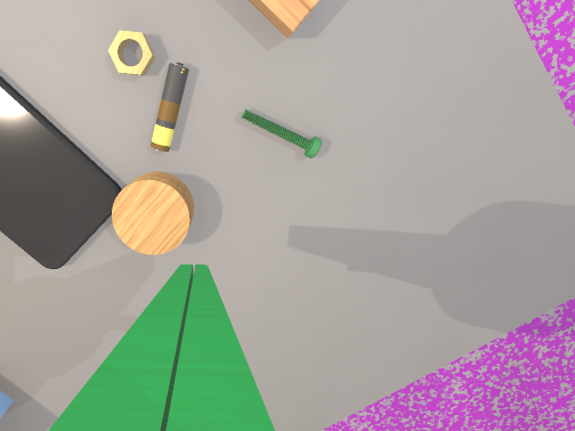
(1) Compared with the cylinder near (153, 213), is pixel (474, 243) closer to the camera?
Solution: no
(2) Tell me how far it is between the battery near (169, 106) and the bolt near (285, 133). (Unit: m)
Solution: 0.062 m
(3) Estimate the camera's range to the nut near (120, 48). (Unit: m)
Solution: 0.177 m
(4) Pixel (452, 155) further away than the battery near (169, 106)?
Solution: yes
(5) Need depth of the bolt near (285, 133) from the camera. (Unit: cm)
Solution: 20.1 cm
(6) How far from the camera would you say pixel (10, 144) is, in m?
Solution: 0.178 m
